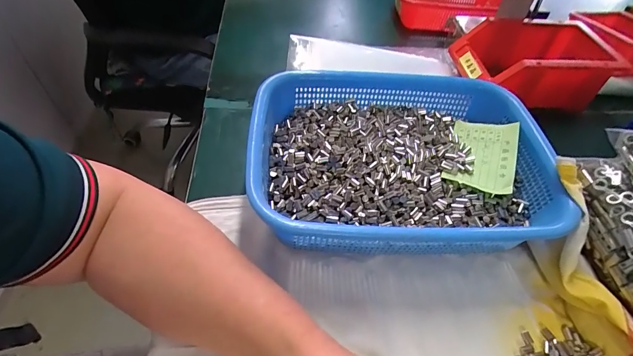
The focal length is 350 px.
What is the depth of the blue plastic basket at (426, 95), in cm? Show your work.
Edges: (244, 165), (556, 165)
Physical size ≈ 31.4 cm
Size in pixels = 556 - 244 = 312 px
Depth = focal length * physical size / size in pixels = 350 * 31.4 / 312 = 35.2 cm
